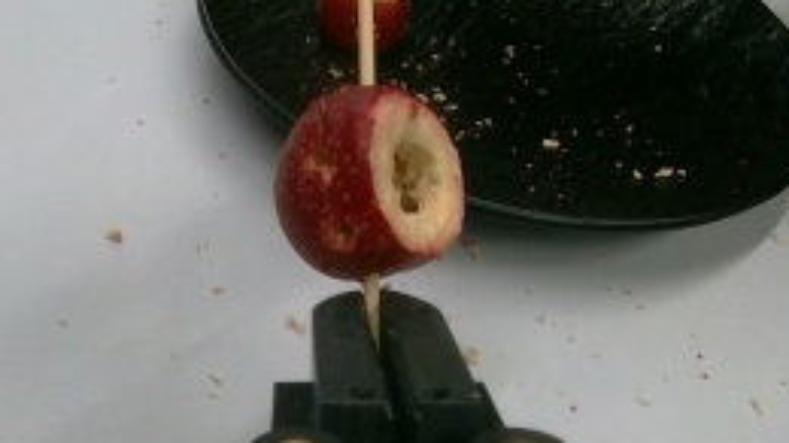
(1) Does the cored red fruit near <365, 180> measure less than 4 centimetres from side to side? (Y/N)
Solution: Y
